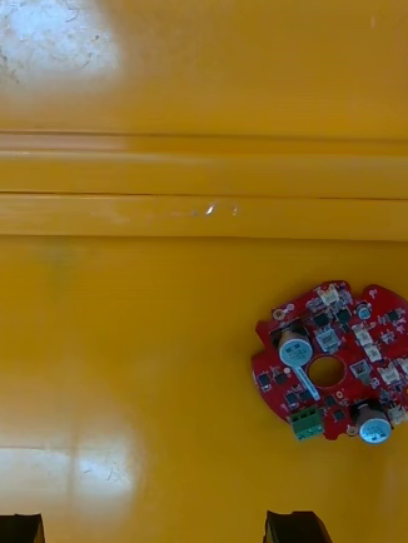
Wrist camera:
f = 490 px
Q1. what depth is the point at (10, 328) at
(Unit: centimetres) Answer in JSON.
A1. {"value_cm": 25.2}

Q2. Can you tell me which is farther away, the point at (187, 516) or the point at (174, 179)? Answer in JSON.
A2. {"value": "point at (187, 516)"}

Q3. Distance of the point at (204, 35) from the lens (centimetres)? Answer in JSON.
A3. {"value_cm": 22.5}

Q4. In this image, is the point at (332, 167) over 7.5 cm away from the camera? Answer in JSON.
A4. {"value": true}

